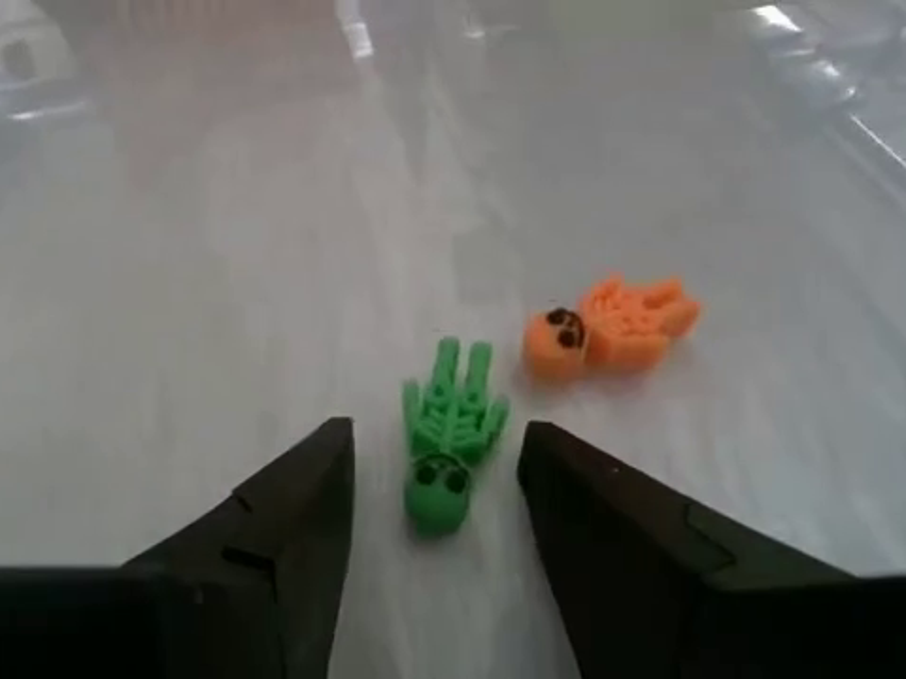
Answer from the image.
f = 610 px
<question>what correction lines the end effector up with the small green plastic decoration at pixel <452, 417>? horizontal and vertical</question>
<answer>0.2 cm right / 0.4 cm up</answer>
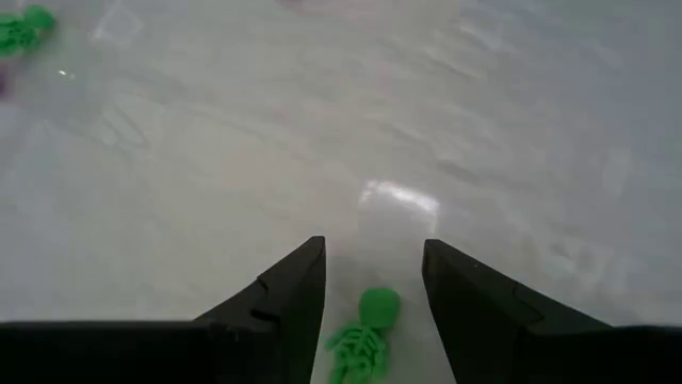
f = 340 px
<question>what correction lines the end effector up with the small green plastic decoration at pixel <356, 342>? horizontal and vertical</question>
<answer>0.6 cm left / 2.4 cm down</answer>
